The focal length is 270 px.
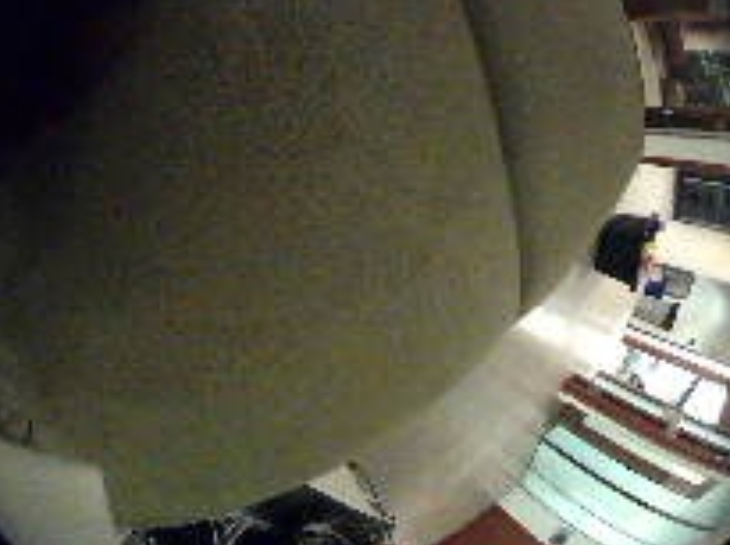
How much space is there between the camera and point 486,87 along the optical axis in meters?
0.124

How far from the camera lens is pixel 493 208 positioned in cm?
15.6

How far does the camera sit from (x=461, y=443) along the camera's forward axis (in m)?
1.394

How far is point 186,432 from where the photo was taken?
0.380 ft

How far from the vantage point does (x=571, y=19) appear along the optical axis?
0.141 meters

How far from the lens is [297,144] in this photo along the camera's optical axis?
93 mm

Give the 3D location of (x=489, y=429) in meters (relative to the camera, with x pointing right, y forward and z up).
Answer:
(0.767, 1.511, -1.024)

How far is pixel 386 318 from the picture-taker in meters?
0.144

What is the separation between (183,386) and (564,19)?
0.397 metres

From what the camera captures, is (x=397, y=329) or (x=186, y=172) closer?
(x=186, y=172)

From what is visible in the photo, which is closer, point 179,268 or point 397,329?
point 179,268

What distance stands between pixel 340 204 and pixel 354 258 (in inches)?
1.01

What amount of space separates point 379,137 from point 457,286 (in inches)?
4.02

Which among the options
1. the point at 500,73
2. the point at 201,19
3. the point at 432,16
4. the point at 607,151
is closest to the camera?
the point at 201,19

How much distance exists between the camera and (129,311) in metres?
0.086

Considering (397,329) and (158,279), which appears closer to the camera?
(158,279)

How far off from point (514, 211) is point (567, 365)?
8.167 feet

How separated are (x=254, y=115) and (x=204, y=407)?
13.5 cm

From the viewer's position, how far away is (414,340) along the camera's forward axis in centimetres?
16.1

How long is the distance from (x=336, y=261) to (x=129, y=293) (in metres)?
0.087

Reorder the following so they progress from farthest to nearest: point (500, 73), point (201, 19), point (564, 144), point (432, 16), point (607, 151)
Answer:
point (607, 151) > point (564, 144) > point (500, 73) > point (432, 16) > point (201, 19)

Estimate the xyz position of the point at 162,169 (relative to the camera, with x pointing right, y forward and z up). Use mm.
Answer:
(-72, 74, 33)

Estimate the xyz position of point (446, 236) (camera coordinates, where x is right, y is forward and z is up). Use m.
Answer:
(0.046, 0.144, 0.019)
